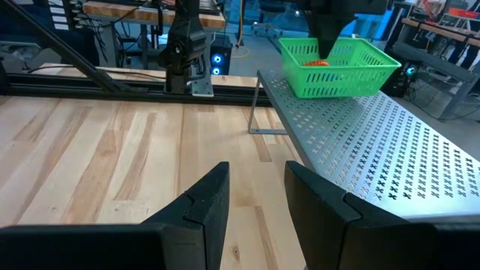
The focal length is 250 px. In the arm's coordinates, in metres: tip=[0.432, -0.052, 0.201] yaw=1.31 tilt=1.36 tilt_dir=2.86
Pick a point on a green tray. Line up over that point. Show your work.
Green tray: at (361, 68)
Where the gripper would land: below the picture
Gap right in the picture ≈ 0.165 m
Gap up in the picture ≈ 0.259 m
Picture right, in the arm's axes = (cos(yaw), sin(yaw)) = (cos(1.31), sin(1.31)) = (0.258, 0.966)
Picture up, in the arm's axes = (-sin(yaw), cos(yaw)) = (-0.966, 0.258)
Move = gap right × picture right + gap up × picture up = 0.165 × (0.258, 0.966) + 0.259 × (-0.966, 0.258) = (-0.208, 0.226) m
New position = tip + move = (0.432, -0.052) + (-0.208, 0.226) = (0.224, 0.174) m
Distance to move = √((-0.208)² + 0.226²) = 0.307 m
Already lined up (within 0.02 m)? 0.307 ≥ 0.02, so no
